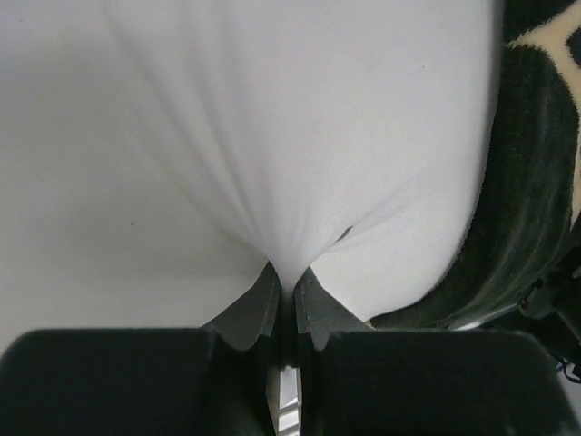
Estimate the real-world distance between pixel (325, 305) and pixel (86, 345). Use a full sentence.
Answer: The segment joining pixel (325, 305) and pixel (86, 345) has a length of 6.7 centimeters.
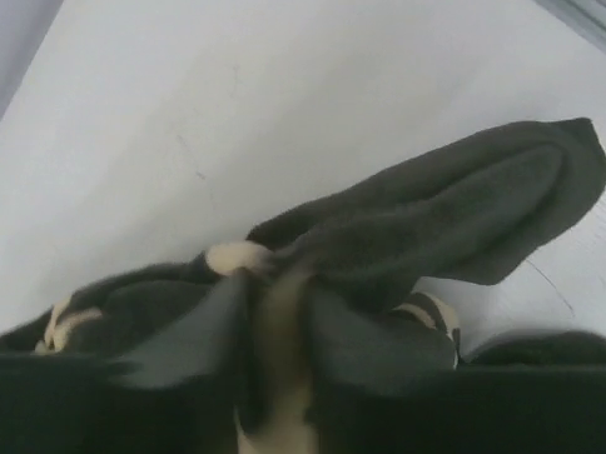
Estimate the real-world distance between pixel (537, 283) and pixel (35, 151). Use a full sentence.
Answer: The segment joining pixel (537, 283) and pixel (35, 151) has a length of 56.9 centimeters.
